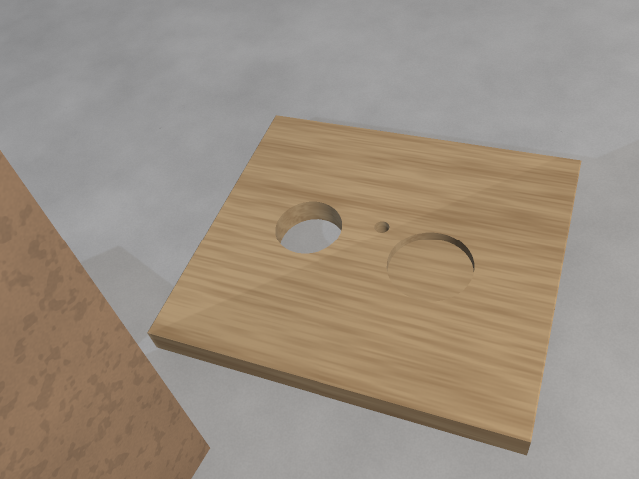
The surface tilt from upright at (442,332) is 90 degrees.
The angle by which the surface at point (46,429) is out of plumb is 0 degrees.
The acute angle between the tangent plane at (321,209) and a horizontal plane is 90 degrees.
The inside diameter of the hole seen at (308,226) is 1 inch.
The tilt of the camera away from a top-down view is 39 degrees.
